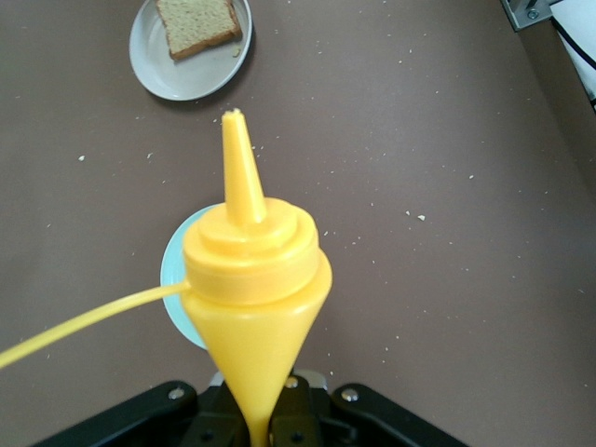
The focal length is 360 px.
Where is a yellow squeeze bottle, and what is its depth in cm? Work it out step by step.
Location: (257, 265)
Edges: (184, 258), (322, 303)
Size in pixels = sqrt((322 - 184)^2 + (303 - 258)^2) = 145 px
Physical size ≈ 4.0 cm
Distance = focal length * physical size / size in pixels = 360 * 4.0 / 145 = 9.9 cm
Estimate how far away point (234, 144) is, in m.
0.087
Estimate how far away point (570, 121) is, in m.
0.423
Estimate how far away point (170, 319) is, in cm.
51.8
